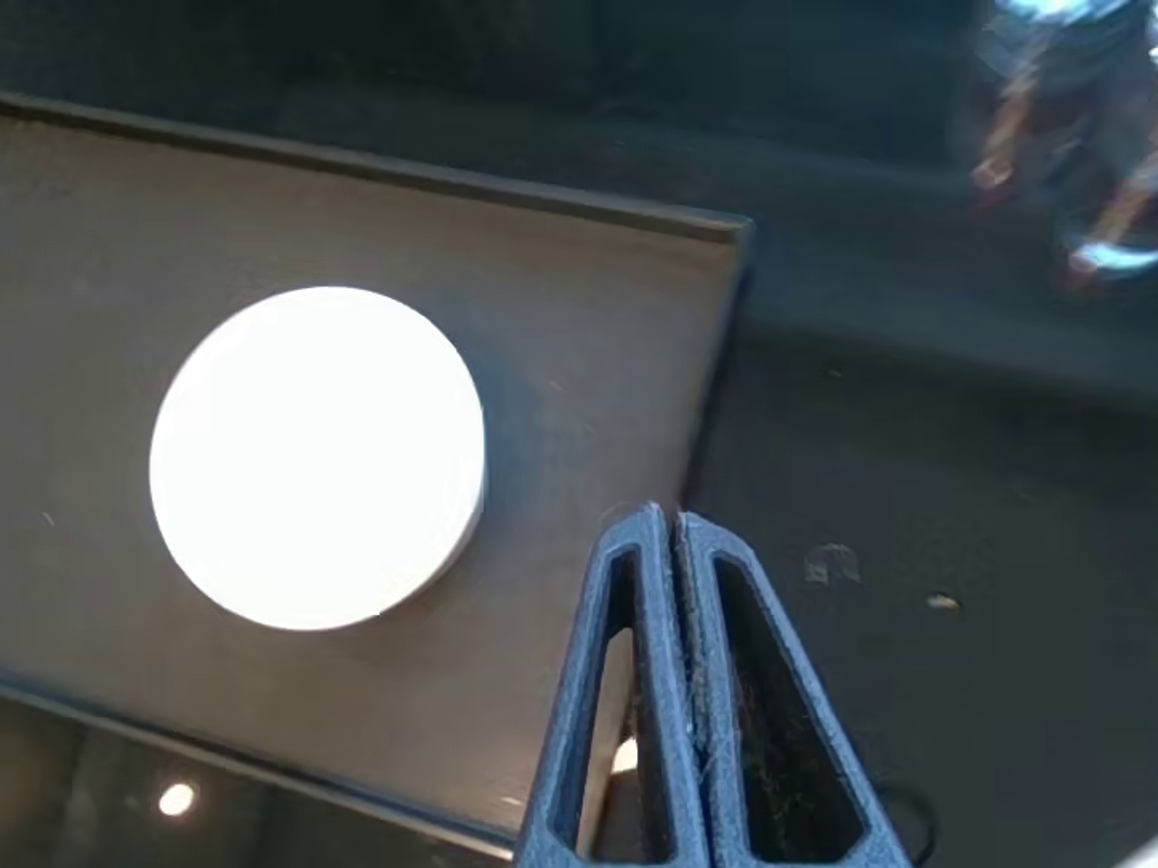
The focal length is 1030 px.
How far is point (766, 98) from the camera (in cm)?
41.7
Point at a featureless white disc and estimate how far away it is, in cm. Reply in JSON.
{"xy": [316, 457], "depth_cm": 38.1}
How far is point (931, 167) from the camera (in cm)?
39.9
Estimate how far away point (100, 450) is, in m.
0.438
